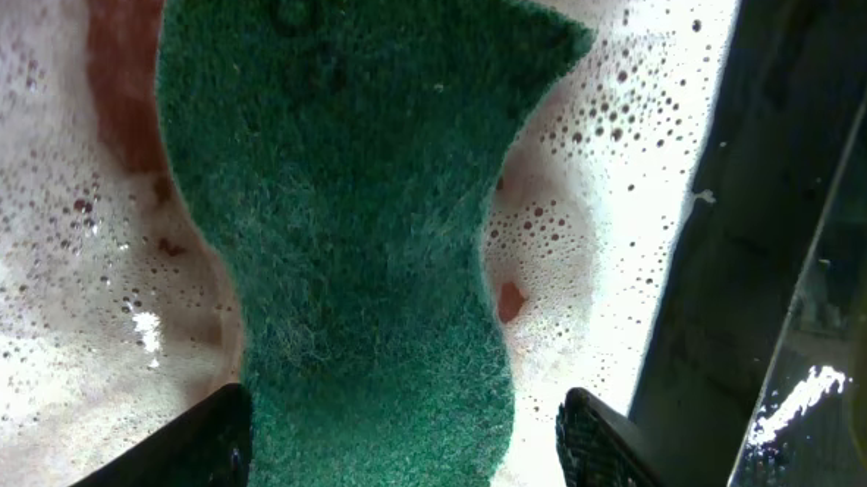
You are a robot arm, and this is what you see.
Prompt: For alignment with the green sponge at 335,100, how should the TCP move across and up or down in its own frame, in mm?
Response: Shift 10 mm left and 59 mm up.

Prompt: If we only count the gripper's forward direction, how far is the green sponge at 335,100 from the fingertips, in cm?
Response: 0.8 cm ahead.

